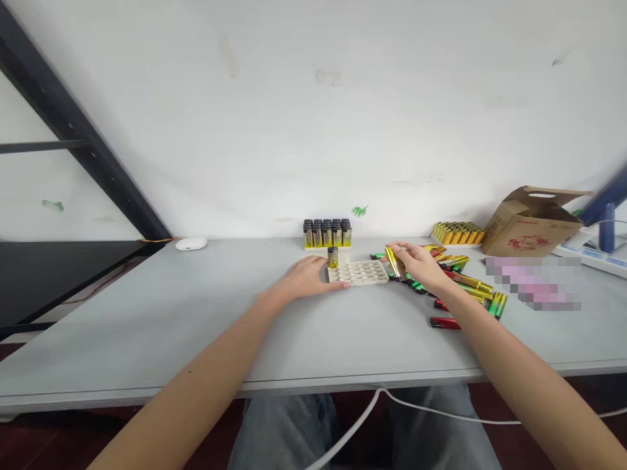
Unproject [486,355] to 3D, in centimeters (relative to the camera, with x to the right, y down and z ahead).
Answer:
(21.3, 19.9, 22.1)

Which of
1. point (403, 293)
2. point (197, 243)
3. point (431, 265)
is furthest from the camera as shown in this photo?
point (197, 243)

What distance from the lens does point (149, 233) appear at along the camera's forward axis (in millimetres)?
604

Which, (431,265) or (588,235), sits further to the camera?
(588,235)

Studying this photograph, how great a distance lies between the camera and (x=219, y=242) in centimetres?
60.7

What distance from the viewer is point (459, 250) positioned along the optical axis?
469 mm

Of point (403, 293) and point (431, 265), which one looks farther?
point (403, 293)

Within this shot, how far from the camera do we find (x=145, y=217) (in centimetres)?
58.3

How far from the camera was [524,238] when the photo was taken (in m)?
0.391

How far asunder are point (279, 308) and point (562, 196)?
63.7 cm

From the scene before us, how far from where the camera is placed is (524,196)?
0.395 meters

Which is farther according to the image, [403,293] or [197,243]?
[197,243]

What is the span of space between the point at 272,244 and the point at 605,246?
2.934 ft

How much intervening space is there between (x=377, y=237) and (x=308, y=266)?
28.5 centimetres

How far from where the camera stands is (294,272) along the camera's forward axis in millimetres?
383

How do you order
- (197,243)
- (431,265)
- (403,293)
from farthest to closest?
(197,243), (403,293), (431,265)

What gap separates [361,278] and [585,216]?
0.674 metres

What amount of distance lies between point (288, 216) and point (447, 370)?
1.585 ft

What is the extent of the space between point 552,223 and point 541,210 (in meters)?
0.083

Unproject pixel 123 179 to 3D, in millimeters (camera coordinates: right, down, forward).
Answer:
(-397, -159, 536)

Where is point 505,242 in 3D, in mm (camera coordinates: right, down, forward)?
(451, 25, 416)

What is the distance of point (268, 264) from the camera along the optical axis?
554mm

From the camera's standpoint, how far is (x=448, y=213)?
1.657ft
